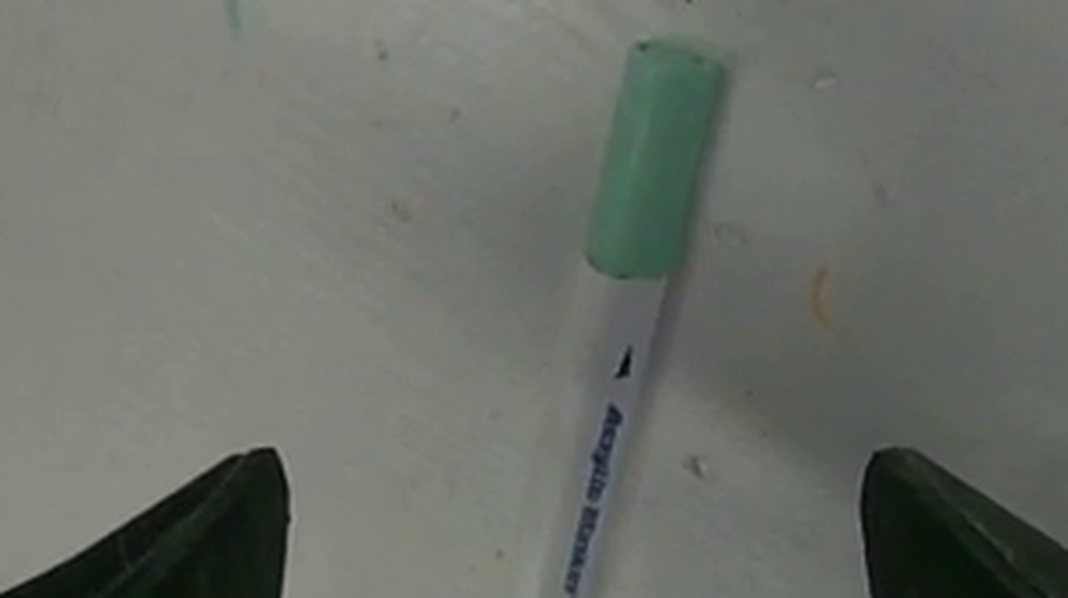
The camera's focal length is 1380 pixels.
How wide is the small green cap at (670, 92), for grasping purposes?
1.3 centimetres

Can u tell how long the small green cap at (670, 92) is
3.3 centimetres

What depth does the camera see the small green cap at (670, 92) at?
18.1 centimetres

